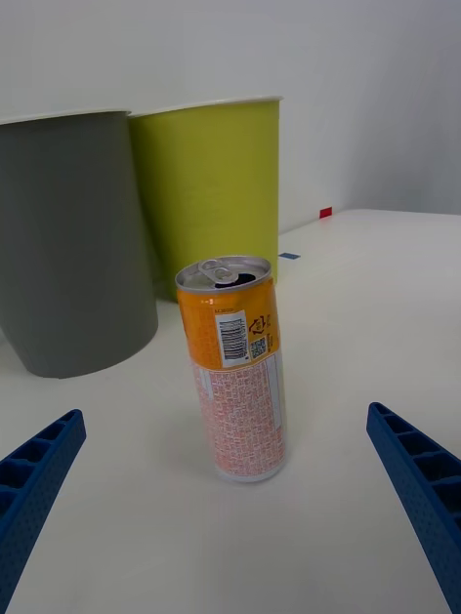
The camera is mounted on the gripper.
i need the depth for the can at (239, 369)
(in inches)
approximately 7.9in
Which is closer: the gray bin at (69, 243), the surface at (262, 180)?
the gray bin at (69, 243)
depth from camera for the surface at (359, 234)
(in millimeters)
approximately 689mm
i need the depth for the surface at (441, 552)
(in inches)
approximately 3.5in
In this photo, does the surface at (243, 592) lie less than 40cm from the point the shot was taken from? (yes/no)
yes
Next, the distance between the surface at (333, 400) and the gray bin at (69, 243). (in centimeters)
approximately 25.3cm
